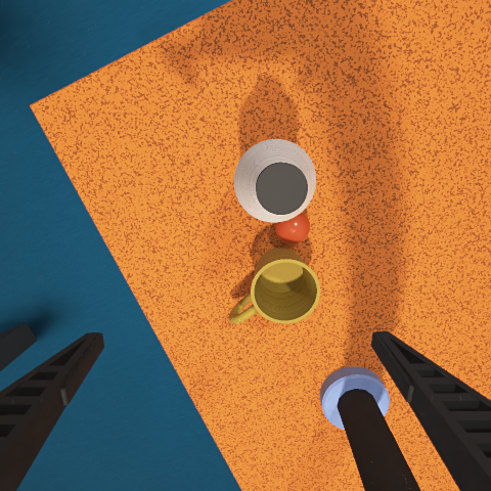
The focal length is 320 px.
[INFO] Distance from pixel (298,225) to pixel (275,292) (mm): 99
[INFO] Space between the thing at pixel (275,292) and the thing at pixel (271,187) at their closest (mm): 52
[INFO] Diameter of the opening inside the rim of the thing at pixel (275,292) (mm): 66
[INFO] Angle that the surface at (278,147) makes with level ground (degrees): 66
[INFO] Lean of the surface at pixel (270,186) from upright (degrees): 90
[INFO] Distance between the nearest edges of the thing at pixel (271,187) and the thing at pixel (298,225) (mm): 15
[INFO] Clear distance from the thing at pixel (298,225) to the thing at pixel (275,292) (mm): 9
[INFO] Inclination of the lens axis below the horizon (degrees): 75
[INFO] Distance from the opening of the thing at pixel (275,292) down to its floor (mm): 62
